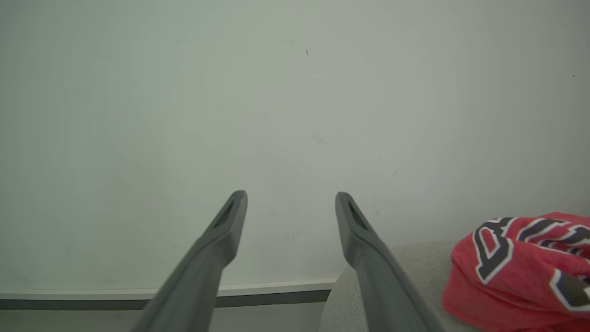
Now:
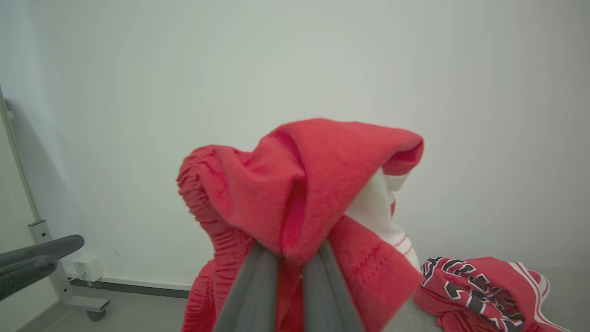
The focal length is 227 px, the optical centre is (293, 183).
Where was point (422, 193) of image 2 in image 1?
[408, 143]
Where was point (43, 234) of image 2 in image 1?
out of view
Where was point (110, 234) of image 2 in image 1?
out of view
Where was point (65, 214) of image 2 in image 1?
out of view
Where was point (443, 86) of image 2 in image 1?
out of view
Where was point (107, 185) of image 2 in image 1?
out of view
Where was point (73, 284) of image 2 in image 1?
out of view
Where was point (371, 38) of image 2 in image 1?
out of view
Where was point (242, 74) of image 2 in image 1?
out of view
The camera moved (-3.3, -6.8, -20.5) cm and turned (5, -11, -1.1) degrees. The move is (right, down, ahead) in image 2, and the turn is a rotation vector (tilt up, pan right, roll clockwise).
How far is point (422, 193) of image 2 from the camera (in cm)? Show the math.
Same point in image 1: (408, 143)
Lens distortion: small
Without the rotation = (408, 143) rotated by (-5, 11, 1.1) degrees = (468, 162)
Parallax in x = 468 - 422 = 46 px
Pixels from centre = 468 - 293 = 175 px
Depth = (focal length * move right - pixels from centre * move ahead) / parallax = (227 * (-3.3) - 175 * (-20.5)) / 46 = (-749.1 - (-3587.5)) / 46 = 2838.4 / 46 = 61.7 cm
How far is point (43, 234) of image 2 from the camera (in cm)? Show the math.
Same point in image 1: out of view, so can't triangulate
Depth ≈ 71.9 cm
